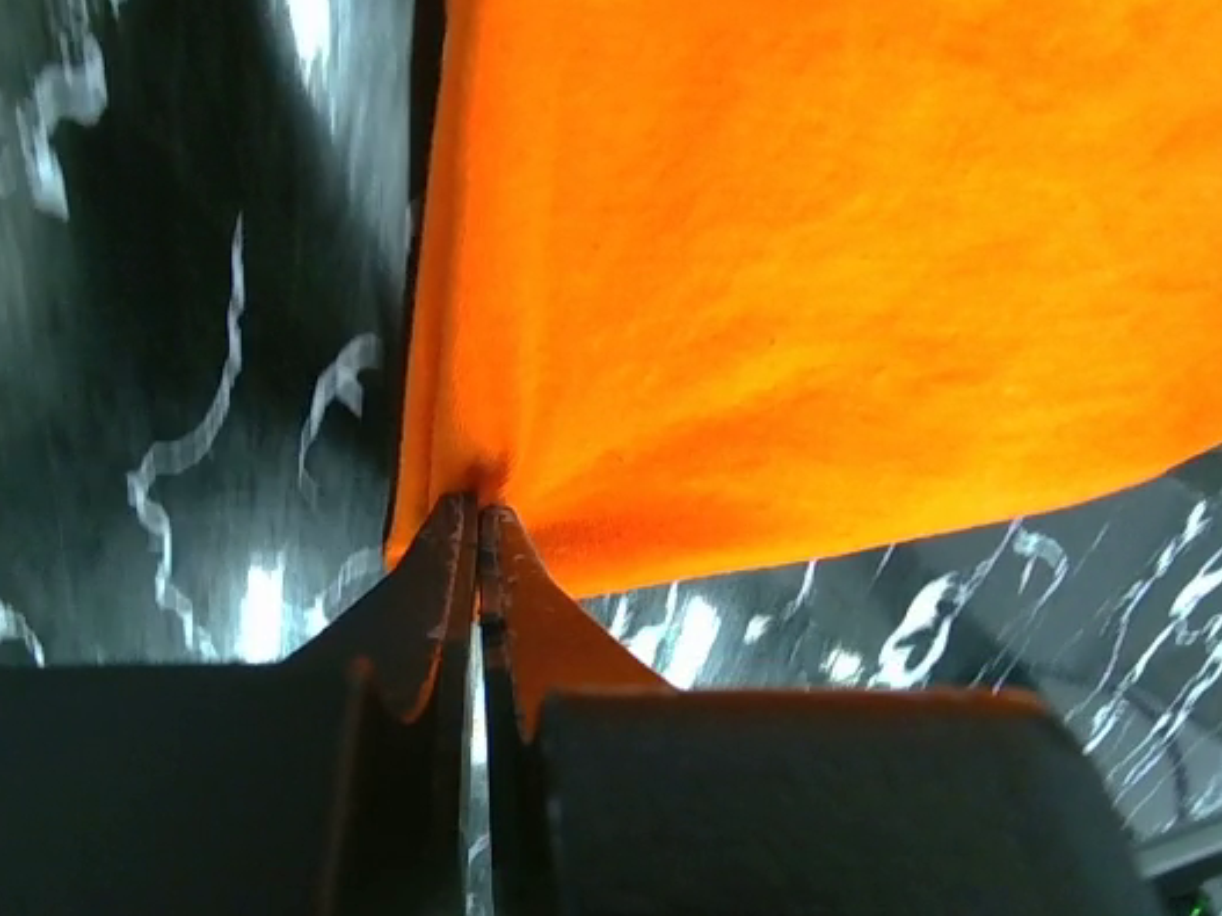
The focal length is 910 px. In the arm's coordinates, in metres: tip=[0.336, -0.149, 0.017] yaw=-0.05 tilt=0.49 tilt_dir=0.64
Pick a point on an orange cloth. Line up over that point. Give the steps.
Orange cloth: pixel (826, 240)
Going straight down, the gripper lands at: (465, 502)
Gap right in the image ≈ 0.064 m
Gap up in the image ≈ 0.039 m
Image right, in the arm's axes = (cos(yaw), sin(yaw)) = (cos(-0.05), sin(-0.05)) = (0.999, -0.050)
Image up, in the arm's axes = (-sin(yaw), cos(yaw)) = (0.050, 0.999)
Move = gap right · image right + gap up · image up = 0.064 · (0.999, -0.050) + 0.039 · (0.050, 0.999) = (0.066, 0.036) m
New position = tip + move = (0.336, -0.149) + (0.066, 0.036) = (0.402, -0.113) m
Length of the move = √(0.066² + 0.036²) = 0.075 m
Lined up before moving (within 0.02 m)? 0.075 ≥ 0.02, so no
